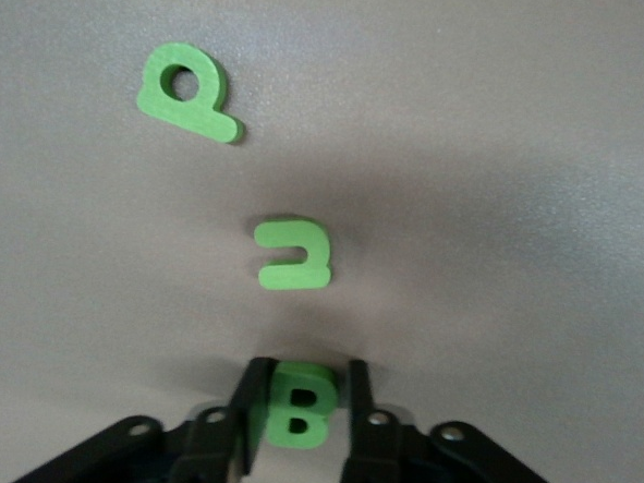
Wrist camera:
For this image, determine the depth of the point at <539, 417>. That's 154 mm.
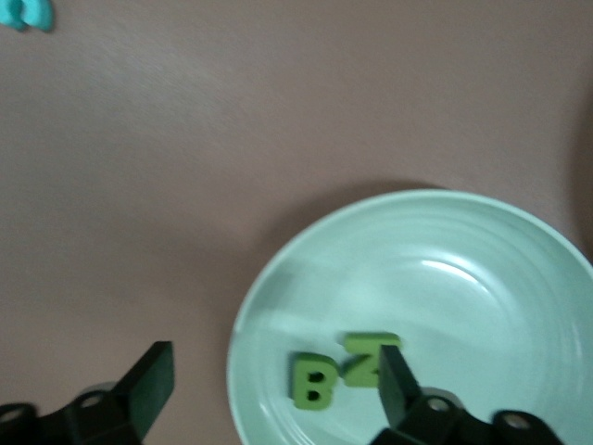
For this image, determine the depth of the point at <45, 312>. That's 210 mm.
